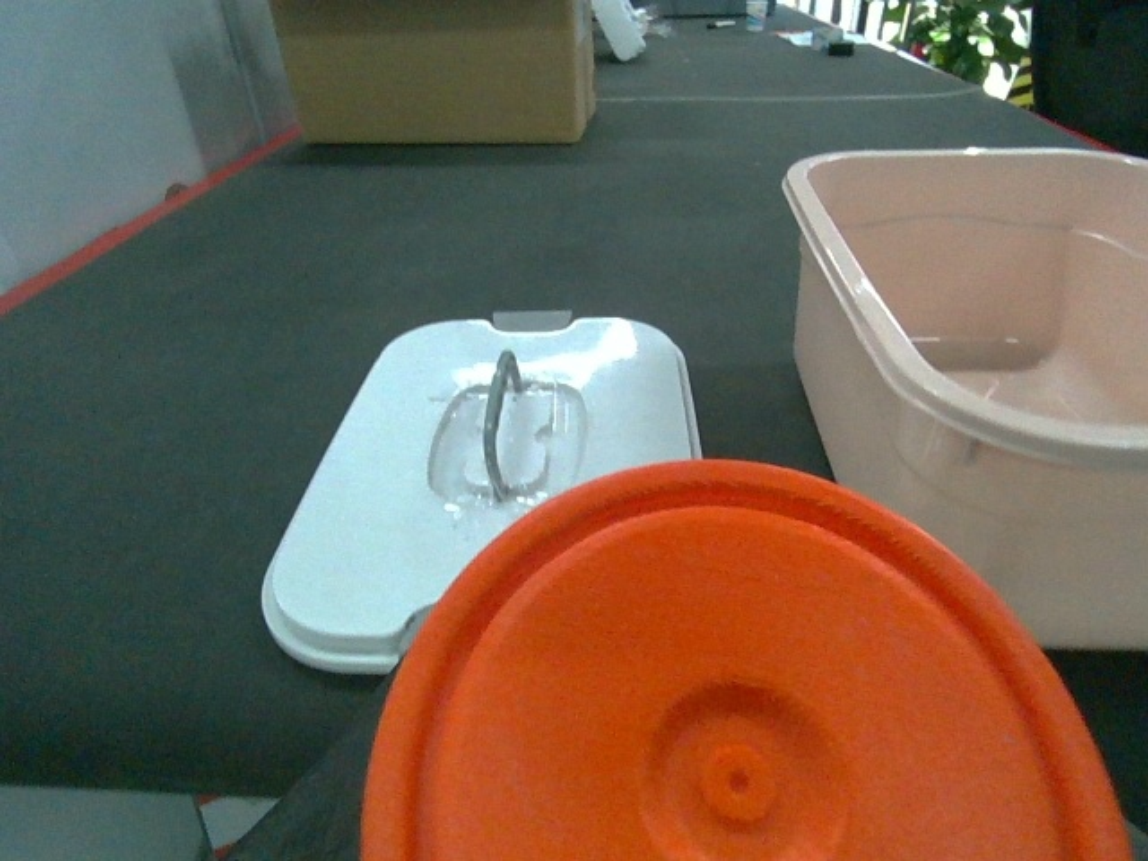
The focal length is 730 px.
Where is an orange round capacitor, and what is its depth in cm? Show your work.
Location: (718, 682)
Edges: (402, 660), (1048, 660)
Apparent size = 1048 - 402 = 646 px
Physical size ≈ 6.5 cm
Distance from the camera = focal length × physical size / apparent size = 730 × 6.5 / 646 = 7.3 cm
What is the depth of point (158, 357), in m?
0.615
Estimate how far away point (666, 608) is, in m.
0.079
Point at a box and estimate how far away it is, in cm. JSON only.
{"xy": [969, 451], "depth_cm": 25.6}
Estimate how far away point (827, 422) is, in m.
0.444
